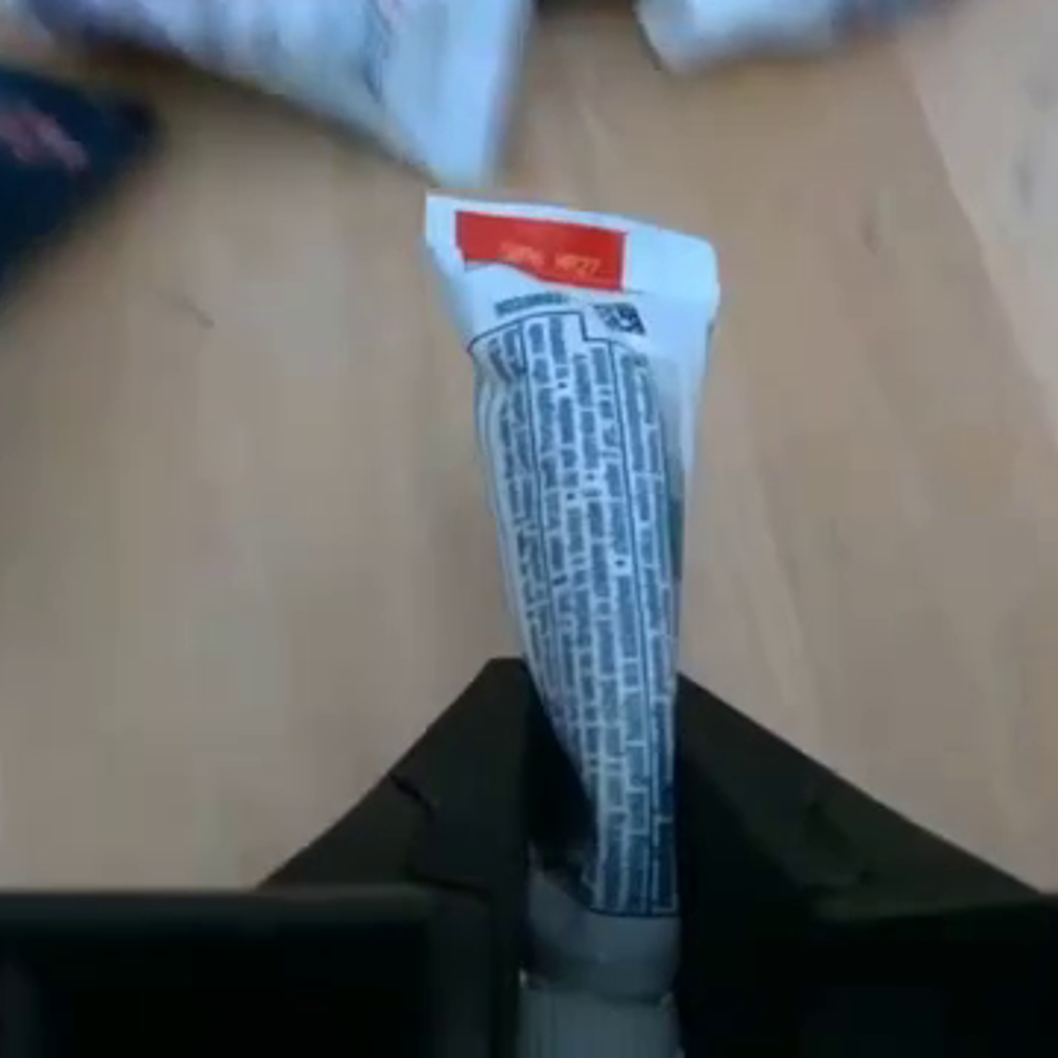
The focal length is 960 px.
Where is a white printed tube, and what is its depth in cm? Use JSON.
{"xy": [580, 289], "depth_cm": 9.9}
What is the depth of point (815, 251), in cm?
15.6
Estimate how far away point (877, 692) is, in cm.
12.7
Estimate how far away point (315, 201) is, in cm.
15.6
